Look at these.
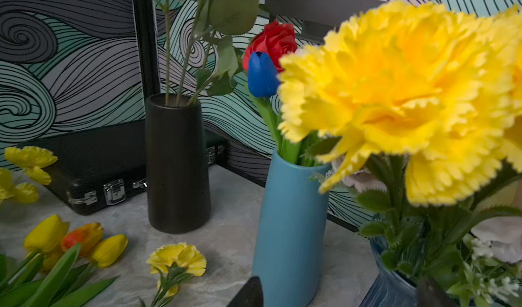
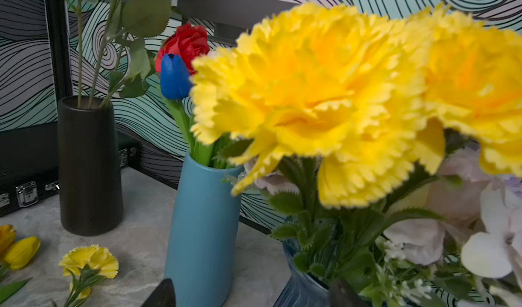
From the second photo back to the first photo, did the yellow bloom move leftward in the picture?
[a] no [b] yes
[a] no
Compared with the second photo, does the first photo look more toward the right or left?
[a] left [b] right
[a] left
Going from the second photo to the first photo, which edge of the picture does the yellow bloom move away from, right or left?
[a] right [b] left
[b] left
